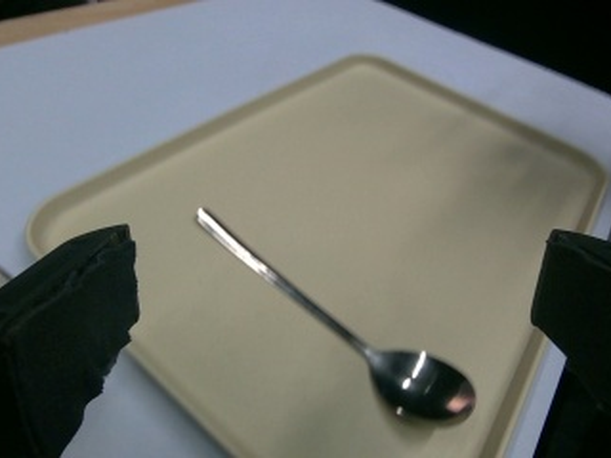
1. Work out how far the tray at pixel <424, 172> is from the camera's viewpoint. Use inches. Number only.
13.1
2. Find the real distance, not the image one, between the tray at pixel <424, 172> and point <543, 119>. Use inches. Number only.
7.5
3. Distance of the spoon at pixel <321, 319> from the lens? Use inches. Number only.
8.8
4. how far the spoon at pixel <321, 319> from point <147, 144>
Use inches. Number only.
7.3
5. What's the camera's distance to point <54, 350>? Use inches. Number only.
2.4
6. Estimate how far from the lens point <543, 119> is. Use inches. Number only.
16.9
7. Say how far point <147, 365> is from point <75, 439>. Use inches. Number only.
1.5
